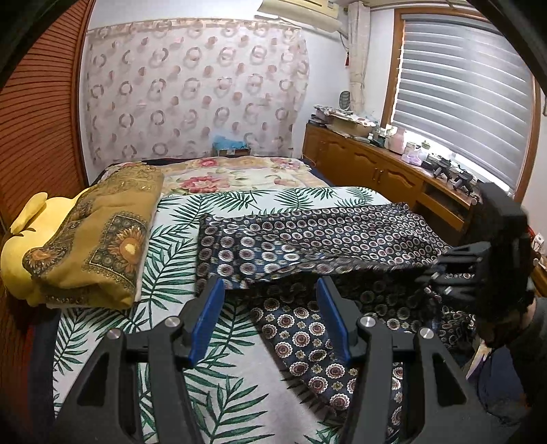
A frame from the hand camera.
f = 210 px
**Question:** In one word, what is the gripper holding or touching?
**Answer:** Fabric

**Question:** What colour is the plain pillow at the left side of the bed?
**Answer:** Bright yellow

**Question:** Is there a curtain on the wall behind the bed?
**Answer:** Yes, there is.

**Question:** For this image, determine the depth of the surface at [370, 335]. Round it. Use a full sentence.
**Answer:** The distance from the camera to the surface at [370, 335] is 3 in.

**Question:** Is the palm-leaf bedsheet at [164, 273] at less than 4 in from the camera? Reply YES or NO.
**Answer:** NO

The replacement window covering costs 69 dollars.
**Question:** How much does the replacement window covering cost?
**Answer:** It costs 69 dollars.

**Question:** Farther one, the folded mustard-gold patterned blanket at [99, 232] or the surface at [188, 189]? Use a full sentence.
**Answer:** Of the folded mustard-gold patterned blanket at [99, 232] and the surface at [188, 189], the camera is farther from the surface at [188, 189].

